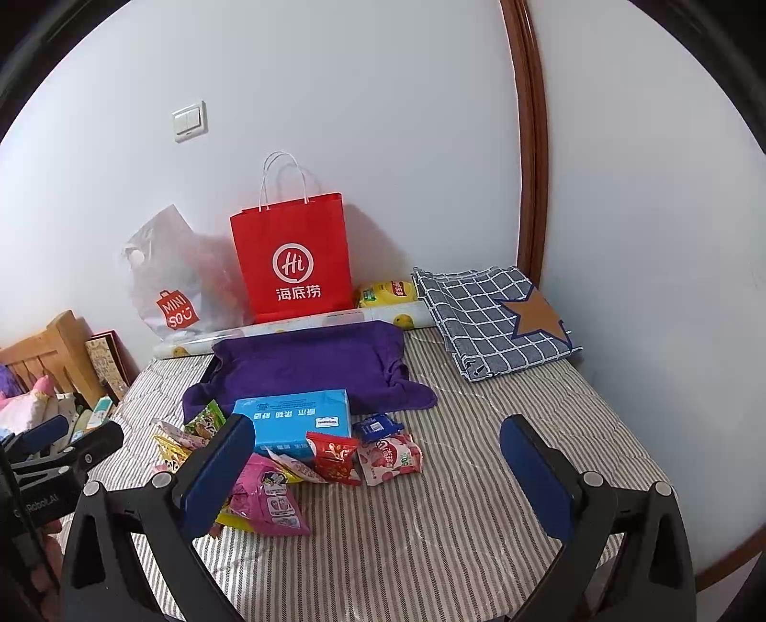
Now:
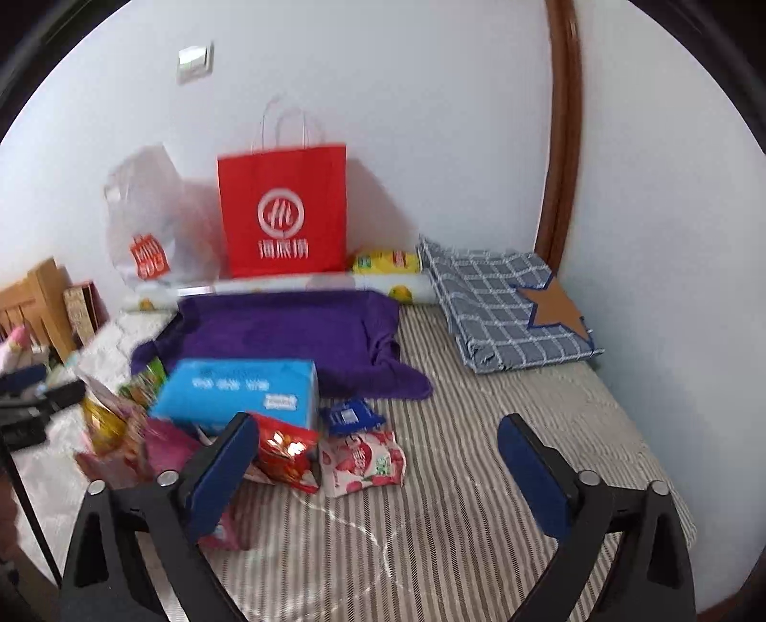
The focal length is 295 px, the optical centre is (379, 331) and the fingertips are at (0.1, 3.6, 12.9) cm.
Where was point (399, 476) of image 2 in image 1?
[418, 465]
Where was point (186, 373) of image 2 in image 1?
[247, 409]
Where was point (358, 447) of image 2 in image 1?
[386, 447]
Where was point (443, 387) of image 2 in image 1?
[445, 396]
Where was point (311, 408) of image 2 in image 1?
[349, 424]
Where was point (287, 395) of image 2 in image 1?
[332, 417]
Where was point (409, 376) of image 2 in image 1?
[418, 391]
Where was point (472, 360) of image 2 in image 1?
[466, 372]
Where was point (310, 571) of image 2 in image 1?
[363, 540]
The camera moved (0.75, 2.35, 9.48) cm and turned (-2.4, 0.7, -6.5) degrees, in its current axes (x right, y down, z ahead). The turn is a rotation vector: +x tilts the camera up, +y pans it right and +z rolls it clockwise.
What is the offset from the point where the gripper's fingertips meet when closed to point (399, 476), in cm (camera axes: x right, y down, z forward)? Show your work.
Same point in image 1: (418, 465)
Lens distortion: too large to triangulate
Depth by eye ~ 22.7 cm
Right of the camera ~ 1.7 cm
Down from the camera ~ 12.3 cm
Offset = (right, down, depth) - fingertips = (1.7, 12.3, 22.7) - (0.1, 3.6, 12.9) = (1.6, 8.7, 9.8) cm
Would closing now pinch that exact spot? no
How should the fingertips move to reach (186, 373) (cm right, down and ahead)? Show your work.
Same point in image 1: (247, 409)
Lens distortion: too large to triangulate
Depth by eye ~ 24.5 cm
Right of the camera ~ -19.1 cm
Down from the camera ~ 4.2 cm
Offset = (right, down, depth) - fingertips = (-19.1, 4.2, 24.5) - (0.1, 3.6, 12.9) = (-19.2, 0.6, 11.6) cm
Would closing now pinch that exact spot? no
